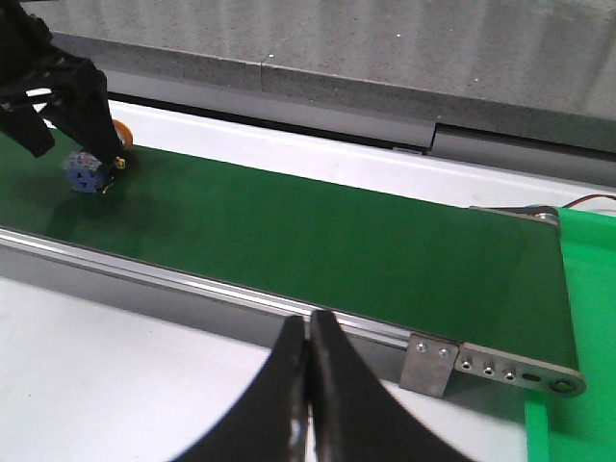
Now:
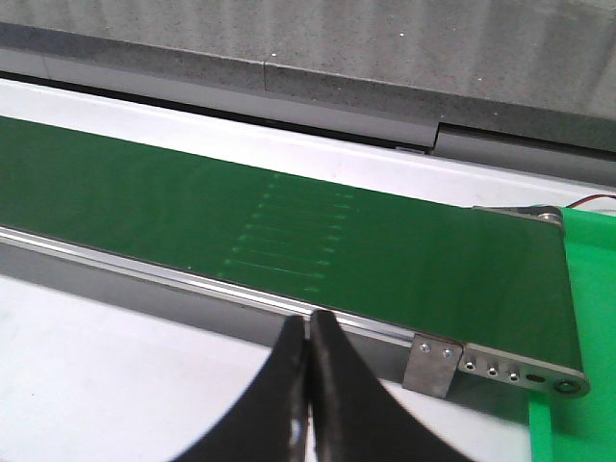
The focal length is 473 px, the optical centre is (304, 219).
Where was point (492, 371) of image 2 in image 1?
[488, 370]
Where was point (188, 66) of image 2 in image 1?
[185, 67]
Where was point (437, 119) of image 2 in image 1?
[434, 120]
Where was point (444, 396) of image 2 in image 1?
[441, 395]
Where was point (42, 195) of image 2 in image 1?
[39, 196]
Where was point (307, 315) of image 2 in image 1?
[305, 315]
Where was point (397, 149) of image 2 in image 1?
[395, 150]
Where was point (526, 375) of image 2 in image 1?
[523, 375]
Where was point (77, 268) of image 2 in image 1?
[74, 269]
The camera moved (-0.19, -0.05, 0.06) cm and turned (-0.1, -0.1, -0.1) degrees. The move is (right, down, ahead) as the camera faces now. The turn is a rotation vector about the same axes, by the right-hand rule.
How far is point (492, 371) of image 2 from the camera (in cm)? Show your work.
Match in image 1: (488, 370)
Lens distortion: small
Corrected for the turn = (488, 370) rotated by (0.1, 0.1, 0.1) degrees = (489, 370)
Shift in x = 489 - 492 = -3 px, too small to triangulate
Estimated depth: about 32.7 cm
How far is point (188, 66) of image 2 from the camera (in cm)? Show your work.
Match in image 1: (185, 67)
Lens distortion: small
Corrected for the turn = (185, 67) rotated by (0.1, 0.1, 0.1) degrees = (186, 66)
Shift in x = 186 - 188 = -2 px, too small to triangulate
Estimated depth: about 62.0 cm
